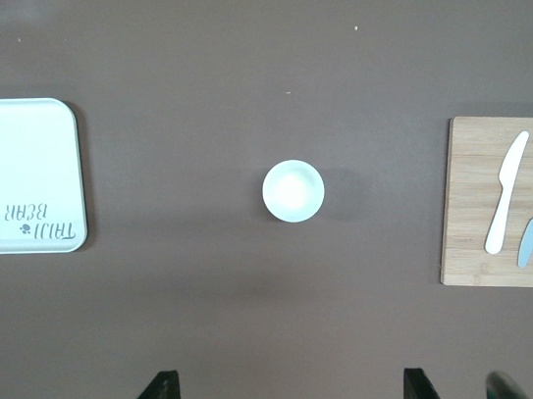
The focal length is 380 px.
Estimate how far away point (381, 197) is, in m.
0.548
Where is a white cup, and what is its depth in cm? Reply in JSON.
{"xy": [293, 188], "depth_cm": 48.8}
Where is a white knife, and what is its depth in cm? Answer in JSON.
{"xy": [508, 169], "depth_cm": 52.3}
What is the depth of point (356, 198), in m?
0.549
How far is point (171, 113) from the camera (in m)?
0.538
